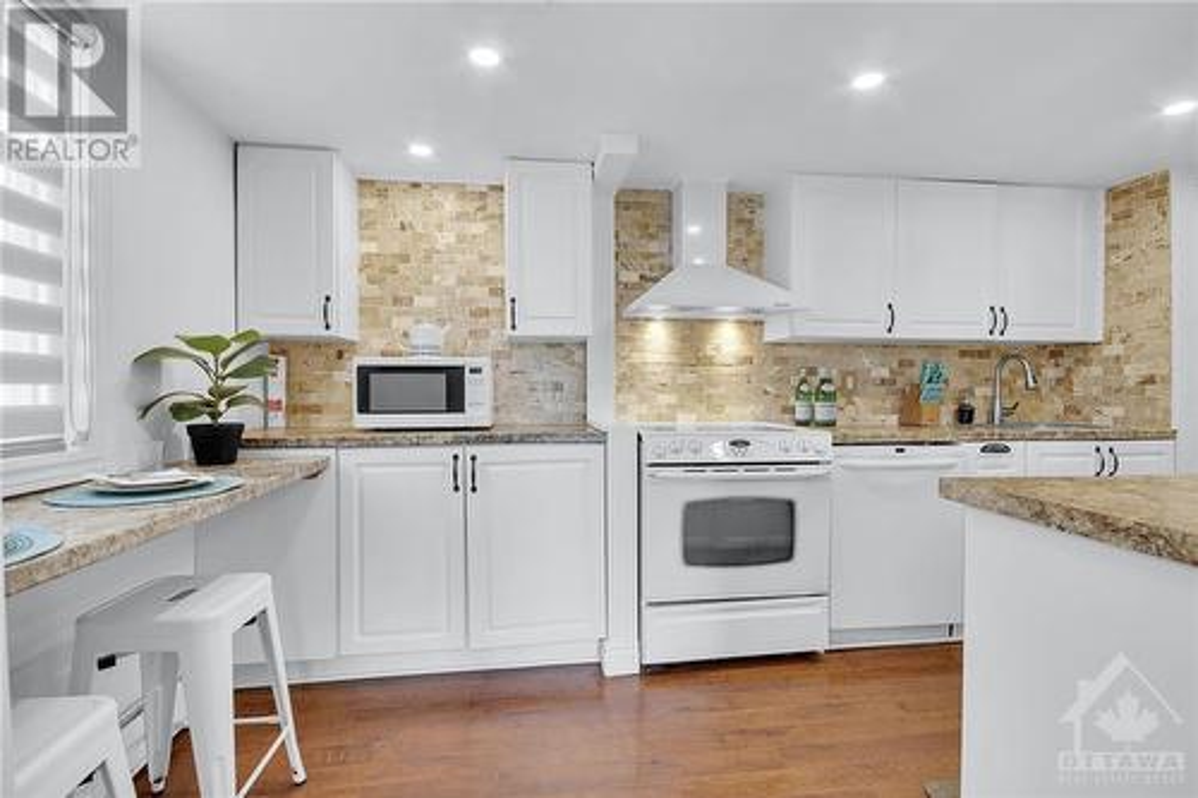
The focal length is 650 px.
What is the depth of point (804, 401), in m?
3.299
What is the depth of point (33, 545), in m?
1.051
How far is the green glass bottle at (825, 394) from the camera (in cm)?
325.6
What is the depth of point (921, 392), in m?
3.427
